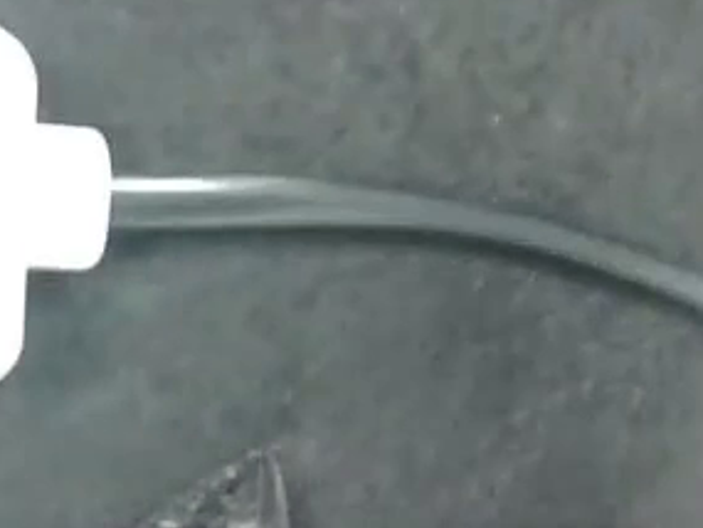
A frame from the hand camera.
Find the distance between the spot at (578, 97) and the camera. Tell me briefly.
=> Estimated at 12.9 cm.
distance from camera to the spot at (289, 186)? Tell me briefly.
=> Roughly 11.8 cm from the viewpoint.
whats closer to the camera the spot at (245, 75) or the spot at (531, 371)
Answer in a sentence.
=> The spot at (245, 75) is in front.
What is the depth value of the spot at (65, 494)? Tell me briefly.
=> About 11.6 cm from the camera.
What is the distance between the camera and the spot at (437, 77)? Tell me briefly.
=> About 12.1 cm.
I want to know how far the spot at (388, 169) is from the camera. Tell me briefly.
=> 12.2 cm.
